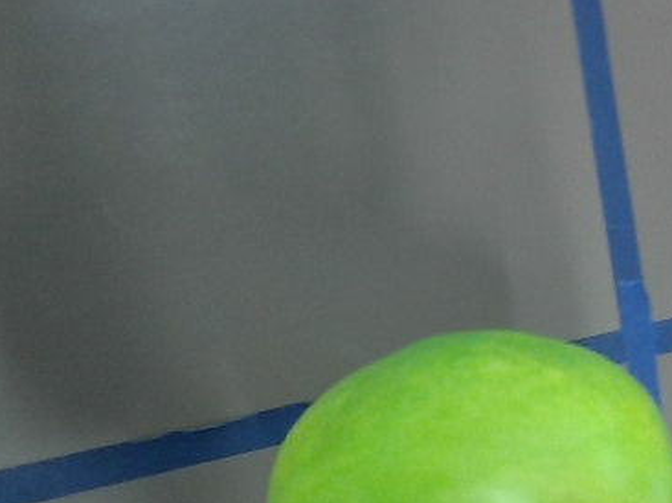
> How far does the point at (x=39, y=55) lie from the point of view of this shot, in cm?
About 22.2 centimetres.
> Let me know the depth of the point at (x=362, y=410). Give it in cm.
About 13.8 centimetres.
> Quick one: how much further out is the point at (x=551, y=309) than the point at (x=588, y=373), in cm?
About 10.3 centimetres.
